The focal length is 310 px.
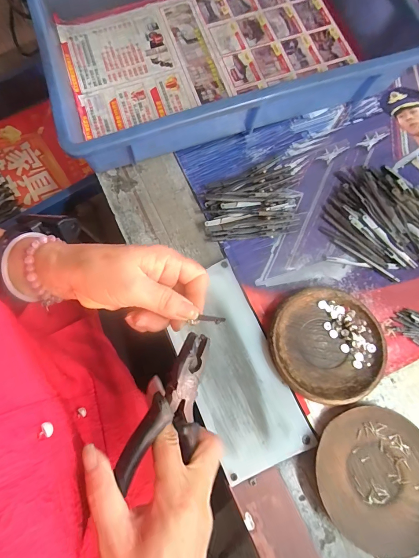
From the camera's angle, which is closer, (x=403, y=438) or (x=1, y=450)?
(x=1, y=450)

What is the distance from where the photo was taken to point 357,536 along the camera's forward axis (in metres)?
0.328

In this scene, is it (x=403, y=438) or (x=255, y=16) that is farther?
(x=255, y=16)

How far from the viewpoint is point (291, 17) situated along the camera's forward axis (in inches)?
16.91

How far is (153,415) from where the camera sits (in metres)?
0.242

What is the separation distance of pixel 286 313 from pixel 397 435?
0.496 ft

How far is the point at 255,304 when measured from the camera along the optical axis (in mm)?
360

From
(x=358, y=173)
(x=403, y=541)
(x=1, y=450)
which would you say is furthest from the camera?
(x=358, y=173)

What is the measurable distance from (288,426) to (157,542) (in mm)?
167

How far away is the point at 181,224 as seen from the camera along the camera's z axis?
37.0cm

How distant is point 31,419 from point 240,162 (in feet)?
1.133

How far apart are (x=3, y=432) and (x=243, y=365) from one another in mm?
221

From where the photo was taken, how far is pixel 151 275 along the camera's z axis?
25.1cm

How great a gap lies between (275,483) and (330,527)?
0.063 metres

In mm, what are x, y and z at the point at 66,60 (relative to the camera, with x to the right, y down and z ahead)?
(-205, -315, 384)

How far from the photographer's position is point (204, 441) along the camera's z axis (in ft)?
0.894

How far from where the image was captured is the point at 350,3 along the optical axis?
42.5cm

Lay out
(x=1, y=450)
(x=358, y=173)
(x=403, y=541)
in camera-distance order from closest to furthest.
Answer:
(x=1, y=450)
(x=403, y=541)
(x=358, y=173)

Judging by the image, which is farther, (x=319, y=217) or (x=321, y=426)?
(x=319, y=217)

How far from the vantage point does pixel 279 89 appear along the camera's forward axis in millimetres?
321

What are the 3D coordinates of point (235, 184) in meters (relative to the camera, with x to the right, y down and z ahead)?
(0.028, -0.118, 0.373)

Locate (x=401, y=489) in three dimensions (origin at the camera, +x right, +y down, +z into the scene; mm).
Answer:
(174, 191, 346)

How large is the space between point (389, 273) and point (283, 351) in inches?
6.02
